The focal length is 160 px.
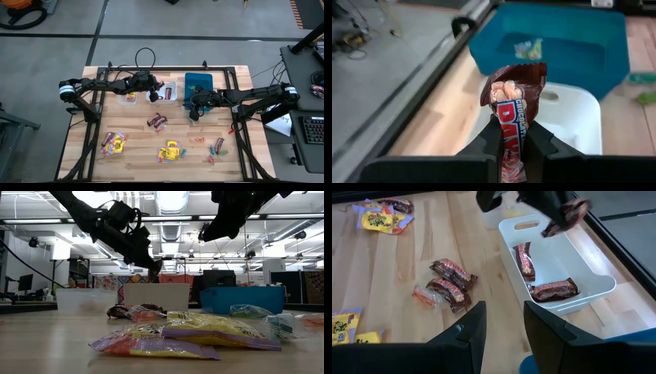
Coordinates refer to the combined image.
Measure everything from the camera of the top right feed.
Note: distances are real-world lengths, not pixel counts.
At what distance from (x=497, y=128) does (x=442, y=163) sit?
5.1 cm

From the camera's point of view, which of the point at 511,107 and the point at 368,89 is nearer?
the point at 511,107

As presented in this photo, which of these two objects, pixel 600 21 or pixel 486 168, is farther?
pixel 600 21

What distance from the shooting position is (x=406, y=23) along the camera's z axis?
2.47 m

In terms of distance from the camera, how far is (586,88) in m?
0.25

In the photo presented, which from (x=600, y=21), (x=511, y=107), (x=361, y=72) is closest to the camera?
(x=511, y=107)

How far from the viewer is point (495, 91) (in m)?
0.08

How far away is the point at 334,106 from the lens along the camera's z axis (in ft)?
5.03

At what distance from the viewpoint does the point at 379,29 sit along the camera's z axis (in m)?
2.42

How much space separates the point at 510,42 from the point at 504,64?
138 mm

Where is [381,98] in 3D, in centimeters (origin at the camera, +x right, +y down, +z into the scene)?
(-108.2, 4.6, 154.1)

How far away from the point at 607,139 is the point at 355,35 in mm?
3094

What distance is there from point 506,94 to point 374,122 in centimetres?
166.1

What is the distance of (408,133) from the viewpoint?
270 mm

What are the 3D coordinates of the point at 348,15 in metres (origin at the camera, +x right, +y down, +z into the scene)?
(-2.449, -1.294, 2.710)

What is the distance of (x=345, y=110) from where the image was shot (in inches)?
58.71

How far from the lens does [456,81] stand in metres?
0.34
